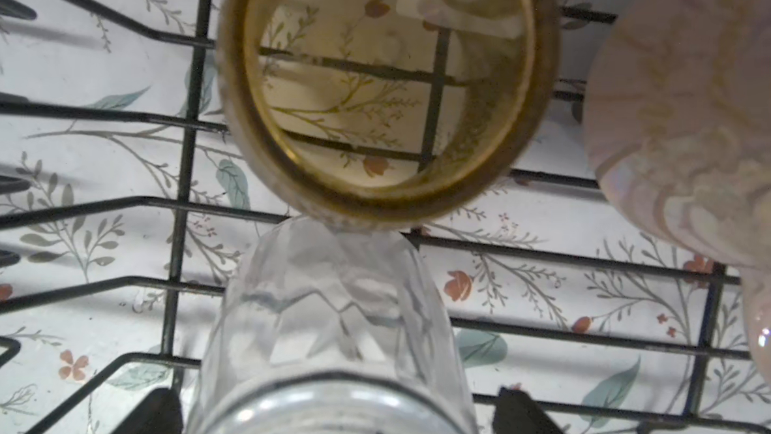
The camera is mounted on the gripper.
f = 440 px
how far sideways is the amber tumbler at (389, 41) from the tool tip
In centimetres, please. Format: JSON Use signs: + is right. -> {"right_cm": 1.8}
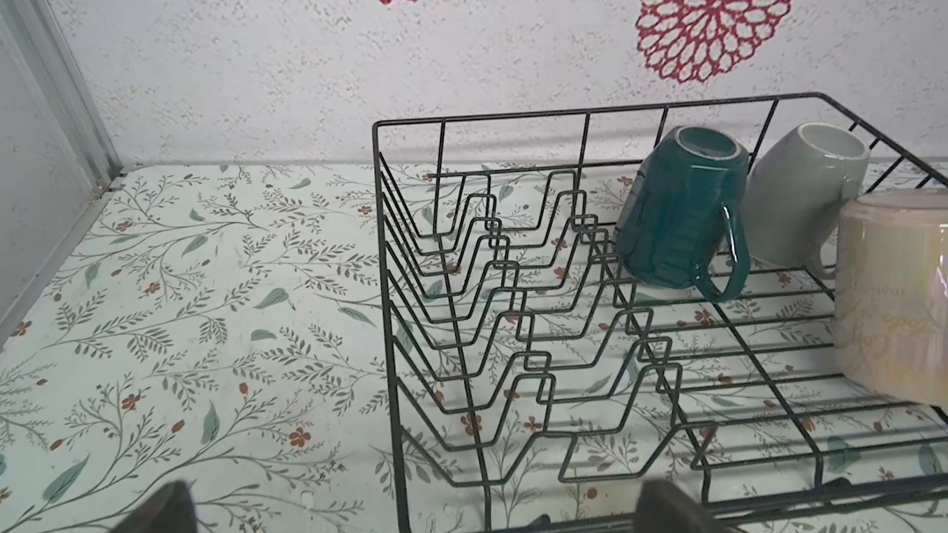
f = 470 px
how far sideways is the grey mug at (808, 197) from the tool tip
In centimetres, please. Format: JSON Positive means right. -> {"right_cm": 30.8}
